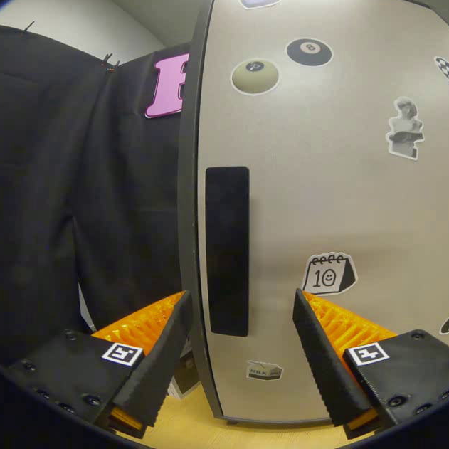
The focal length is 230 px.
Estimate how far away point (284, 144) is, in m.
0.178
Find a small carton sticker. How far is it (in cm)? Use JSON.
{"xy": [264, 370], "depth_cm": 18.9}
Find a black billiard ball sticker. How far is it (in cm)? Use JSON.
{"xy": [309, 52], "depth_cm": 16.9}
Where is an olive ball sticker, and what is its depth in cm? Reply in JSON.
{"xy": [255, 75], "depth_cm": 18.1}
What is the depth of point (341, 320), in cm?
9.8
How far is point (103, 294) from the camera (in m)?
0.818
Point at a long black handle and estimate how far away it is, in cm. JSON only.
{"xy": [228, 250], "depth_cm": 15.4}
